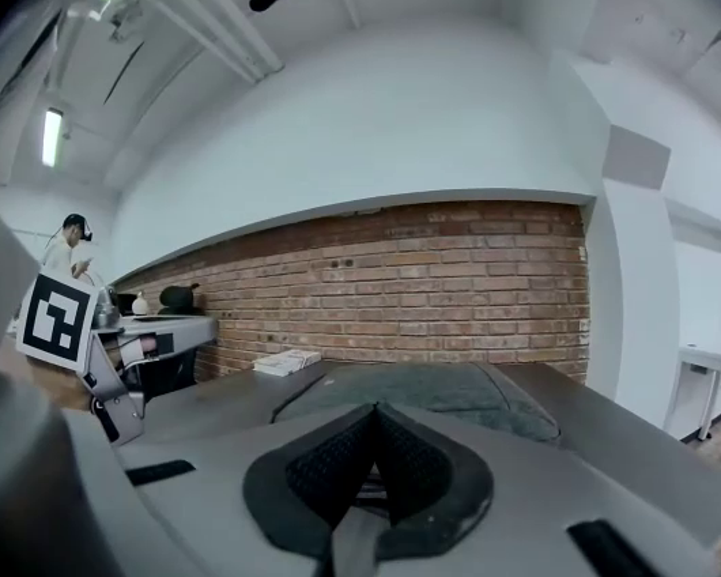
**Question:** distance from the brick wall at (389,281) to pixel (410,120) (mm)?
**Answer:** 727 mm

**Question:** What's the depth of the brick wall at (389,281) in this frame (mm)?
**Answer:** 859 mm

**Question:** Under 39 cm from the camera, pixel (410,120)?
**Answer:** No

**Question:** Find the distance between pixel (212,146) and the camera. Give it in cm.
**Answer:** 123.2 cm

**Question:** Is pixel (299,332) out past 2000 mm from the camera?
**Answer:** No

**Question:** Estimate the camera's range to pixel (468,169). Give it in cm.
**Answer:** 66.5 cm

